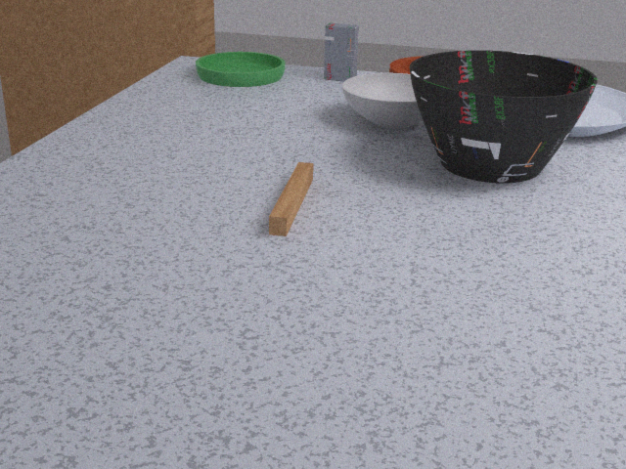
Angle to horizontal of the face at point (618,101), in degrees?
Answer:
38
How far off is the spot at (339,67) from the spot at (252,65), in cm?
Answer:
11
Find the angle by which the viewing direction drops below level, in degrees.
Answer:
25
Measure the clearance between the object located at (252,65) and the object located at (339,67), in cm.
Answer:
4
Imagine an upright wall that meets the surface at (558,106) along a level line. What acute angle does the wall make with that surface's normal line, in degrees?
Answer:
77
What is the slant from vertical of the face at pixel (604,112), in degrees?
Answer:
89
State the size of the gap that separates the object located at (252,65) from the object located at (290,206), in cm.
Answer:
27
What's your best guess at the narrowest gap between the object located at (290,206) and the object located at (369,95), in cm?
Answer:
12
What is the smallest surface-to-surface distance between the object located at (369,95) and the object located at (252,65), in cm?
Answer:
13
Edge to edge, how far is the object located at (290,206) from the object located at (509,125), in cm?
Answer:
10
